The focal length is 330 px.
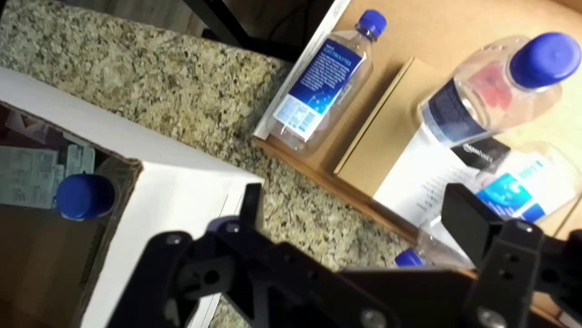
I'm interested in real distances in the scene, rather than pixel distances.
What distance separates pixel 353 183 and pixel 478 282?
0.995 ft

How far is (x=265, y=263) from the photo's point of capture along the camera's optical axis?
0.295ft

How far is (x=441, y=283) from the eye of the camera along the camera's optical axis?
0.302 ft

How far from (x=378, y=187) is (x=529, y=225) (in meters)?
0.26

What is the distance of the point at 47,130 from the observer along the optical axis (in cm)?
41.0

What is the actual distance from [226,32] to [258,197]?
103.9cm

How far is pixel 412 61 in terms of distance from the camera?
0.38m

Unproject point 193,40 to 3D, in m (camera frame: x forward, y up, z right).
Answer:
(0.458, 0.170, -0.138)

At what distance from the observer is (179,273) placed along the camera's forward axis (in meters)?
0.10

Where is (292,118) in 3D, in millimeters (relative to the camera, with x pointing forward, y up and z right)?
(354, 49, -1)

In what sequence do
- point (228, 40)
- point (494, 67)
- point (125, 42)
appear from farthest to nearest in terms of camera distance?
point (228, 40)
point (125, 42)
point (494, 67)

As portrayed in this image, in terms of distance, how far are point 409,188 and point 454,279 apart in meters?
0.29

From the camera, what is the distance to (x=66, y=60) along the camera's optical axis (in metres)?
0.49

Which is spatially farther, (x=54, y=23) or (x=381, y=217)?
(x=54, y=23)

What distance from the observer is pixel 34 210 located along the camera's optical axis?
47.7 centimetres

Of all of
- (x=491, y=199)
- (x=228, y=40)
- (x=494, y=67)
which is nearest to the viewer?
(x=494, y=67)

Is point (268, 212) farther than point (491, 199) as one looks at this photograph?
Yes

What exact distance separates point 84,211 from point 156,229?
0.169 feet

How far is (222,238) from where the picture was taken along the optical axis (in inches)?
4.32

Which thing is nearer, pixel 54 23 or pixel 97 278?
pixel 97 278

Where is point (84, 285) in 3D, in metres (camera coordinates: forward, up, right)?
(0.458, -0.165, -0.286)

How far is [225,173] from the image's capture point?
0.30 m

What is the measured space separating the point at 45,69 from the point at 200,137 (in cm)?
26.5
